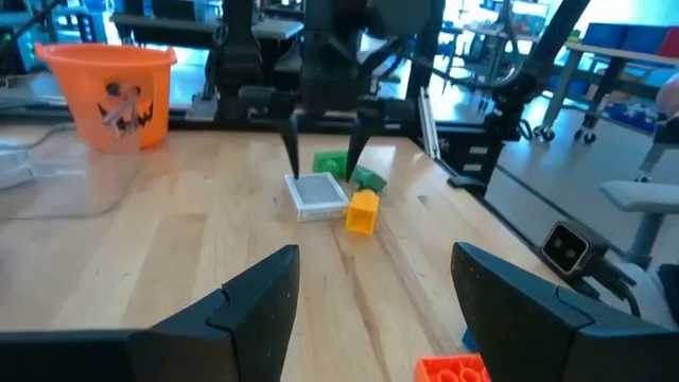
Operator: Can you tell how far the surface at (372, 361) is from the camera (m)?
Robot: 0.255 m
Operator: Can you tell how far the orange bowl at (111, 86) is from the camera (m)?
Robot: 0.451 m
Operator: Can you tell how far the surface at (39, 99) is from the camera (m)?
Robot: 0.624 m
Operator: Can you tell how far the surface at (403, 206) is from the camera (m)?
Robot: 0.468 m
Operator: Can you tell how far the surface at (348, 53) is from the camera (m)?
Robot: 0.324 m
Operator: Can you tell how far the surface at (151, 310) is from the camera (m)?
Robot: 0.272 m
